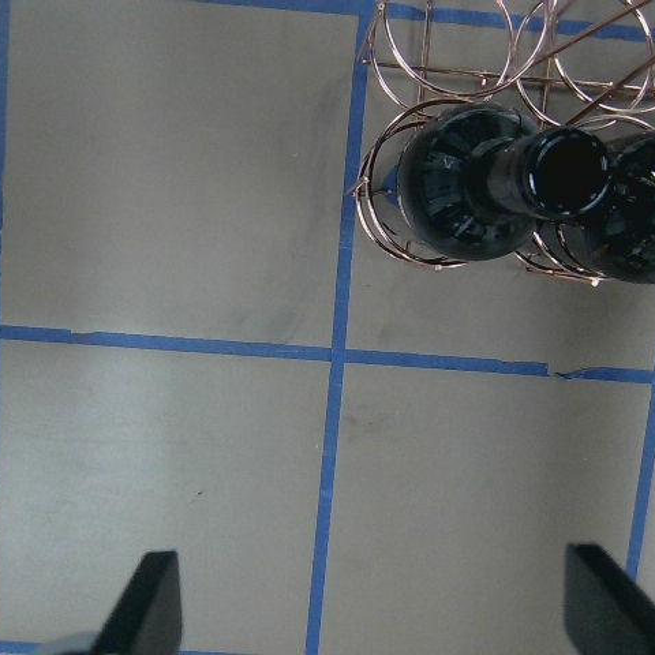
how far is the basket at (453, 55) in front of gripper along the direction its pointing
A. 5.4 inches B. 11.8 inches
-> B
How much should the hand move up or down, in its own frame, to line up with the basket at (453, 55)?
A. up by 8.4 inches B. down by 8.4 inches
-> A
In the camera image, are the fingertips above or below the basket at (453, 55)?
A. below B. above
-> A
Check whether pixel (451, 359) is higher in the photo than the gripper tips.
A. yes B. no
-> A
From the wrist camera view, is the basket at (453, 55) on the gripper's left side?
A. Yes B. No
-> B
